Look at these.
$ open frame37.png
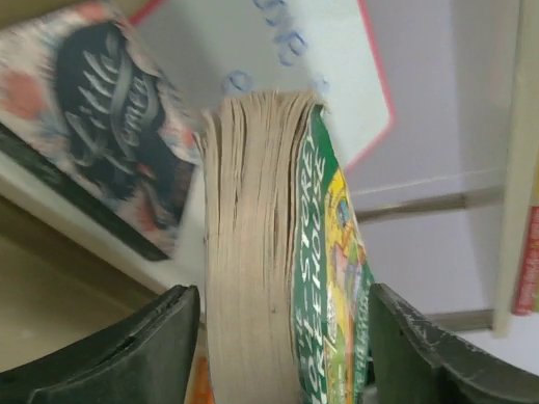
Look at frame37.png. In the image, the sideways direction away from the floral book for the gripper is right.
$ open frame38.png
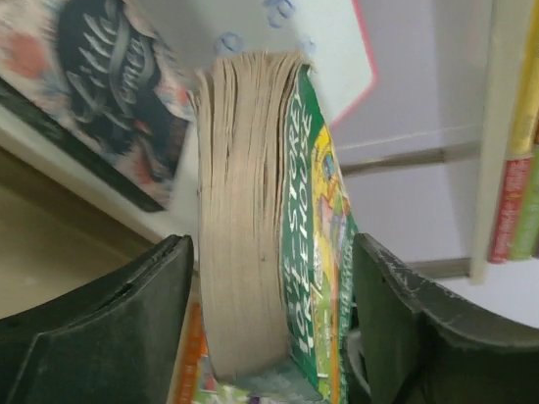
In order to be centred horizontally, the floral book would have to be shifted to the right.
